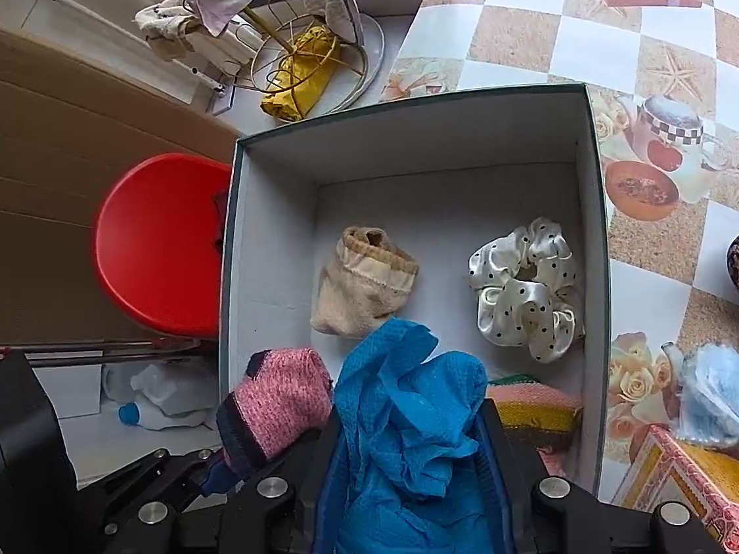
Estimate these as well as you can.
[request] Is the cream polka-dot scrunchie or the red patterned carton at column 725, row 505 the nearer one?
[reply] the red patterned carton
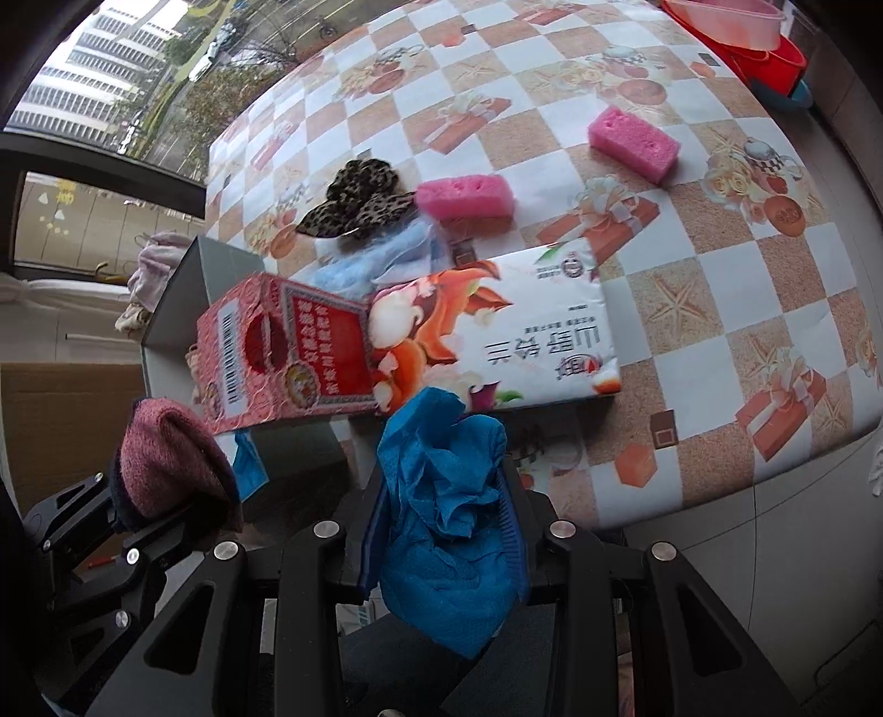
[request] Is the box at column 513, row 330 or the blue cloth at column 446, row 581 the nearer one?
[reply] the blue cloth
